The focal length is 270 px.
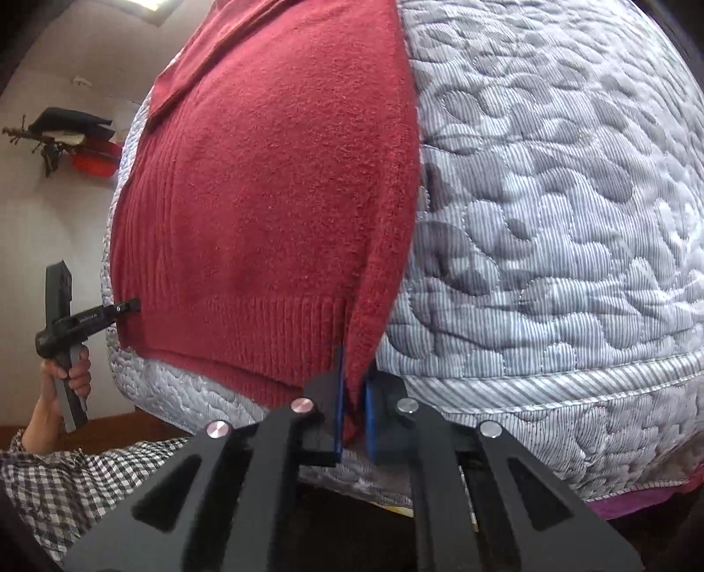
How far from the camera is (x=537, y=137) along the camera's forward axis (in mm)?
96

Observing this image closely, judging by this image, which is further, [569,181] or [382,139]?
[382,139]

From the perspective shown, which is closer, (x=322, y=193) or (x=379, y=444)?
(x=379, y=444)

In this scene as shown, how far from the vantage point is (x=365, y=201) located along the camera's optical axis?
13.5 cm

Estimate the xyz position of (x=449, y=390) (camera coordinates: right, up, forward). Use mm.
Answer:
(46, -49, 118)

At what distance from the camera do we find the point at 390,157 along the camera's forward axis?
124 millimetres

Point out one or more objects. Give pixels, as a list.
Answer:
- checked sleeve (75,479)

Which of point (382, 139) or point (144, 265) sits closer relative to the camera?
point (382, 139)

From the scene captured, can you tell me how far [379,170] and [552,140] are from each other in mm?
95

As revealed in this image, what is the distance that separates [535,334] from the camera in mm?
100

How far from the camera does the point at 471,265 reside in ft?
0.372

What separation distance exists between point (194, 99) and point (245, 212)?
0.821 ft

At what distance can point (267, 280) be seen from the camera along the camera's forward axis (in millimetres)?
173

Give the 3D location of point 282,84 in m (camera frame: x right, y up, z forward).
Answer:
(-0.057, 0.162, 0.162)

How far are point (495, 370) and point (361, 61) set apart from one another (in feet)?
0.645

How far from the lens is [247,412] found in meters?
0.199

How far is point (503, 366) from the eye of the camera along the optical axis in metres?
0.107
